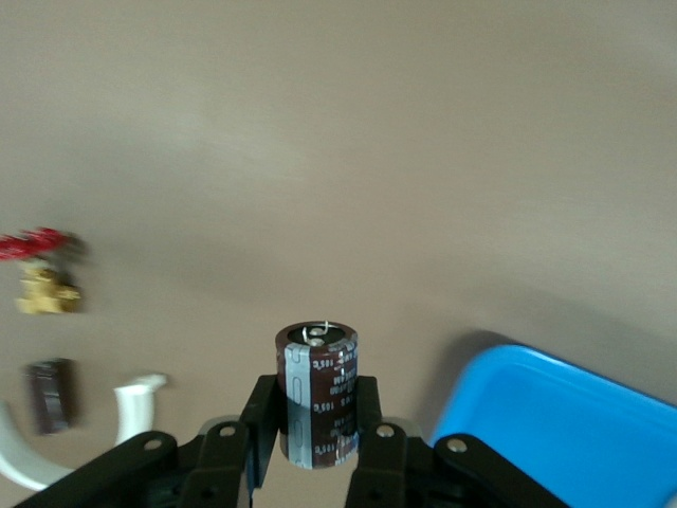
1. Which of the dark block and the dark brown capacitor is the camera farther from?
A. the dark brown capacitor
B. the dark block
B
